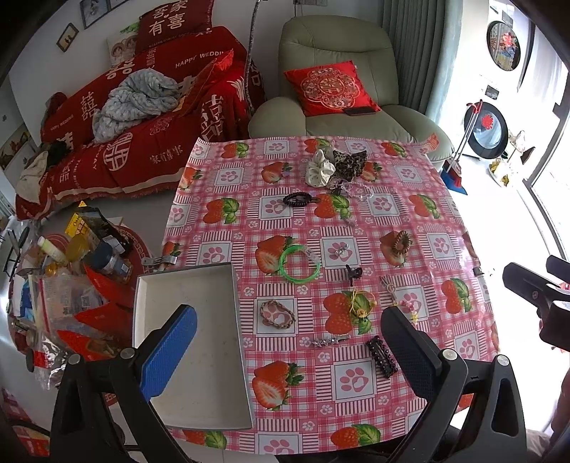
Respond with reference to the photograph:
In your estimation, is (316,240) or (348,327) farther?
(316,240)

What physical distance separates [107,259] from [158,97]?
1.198 m

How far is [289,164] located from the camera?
57.5cm

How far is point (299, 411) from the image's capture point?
278mm

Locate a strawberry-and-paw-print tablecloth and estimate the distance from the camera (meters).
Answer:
(356, 245), 0.433 meters

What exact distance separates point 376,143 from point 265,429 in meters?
0.798

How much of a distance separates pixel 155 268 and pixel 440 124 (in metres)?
1.556

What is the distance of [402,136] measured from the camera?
802 mm

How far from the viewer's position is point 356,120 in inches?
34.69

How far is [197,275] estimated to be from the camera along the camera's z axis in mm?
396

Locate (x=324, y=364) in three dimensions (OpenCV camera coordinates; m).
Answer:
(0.061, 0.199, 0.318)

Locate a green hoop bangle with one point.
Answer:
(300,263)

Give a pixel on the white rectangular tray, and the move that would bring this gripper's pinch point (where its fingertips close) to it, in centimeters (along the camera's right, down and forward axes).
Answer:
(200,342), offset (-15.2, 13.7, 20.5)

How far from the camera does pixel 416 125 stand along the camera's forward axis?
840 mm

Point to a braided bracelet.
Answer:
[277, 312]

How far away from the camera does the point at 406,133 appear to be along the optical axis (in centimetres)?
82.2

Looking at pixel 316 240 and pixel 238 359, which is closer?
pixel 238 359

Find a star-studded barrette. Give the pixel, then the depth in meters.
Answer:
(329, 341), 0.331 meters

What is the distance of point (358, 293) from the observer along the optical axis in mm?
380

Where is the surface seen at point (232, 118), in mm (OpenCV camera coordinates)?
(-267, -609, 919)

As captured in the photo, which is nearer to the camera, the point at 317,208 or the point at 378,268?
the point at 378,268

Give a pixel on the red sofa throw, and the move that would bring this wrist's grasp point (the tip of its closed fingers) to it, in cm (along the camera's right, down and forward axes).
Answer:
(149, 118), offset (-90.7, -86.3, 93.3)

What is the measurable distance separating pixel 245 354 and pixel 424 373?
1.065ft
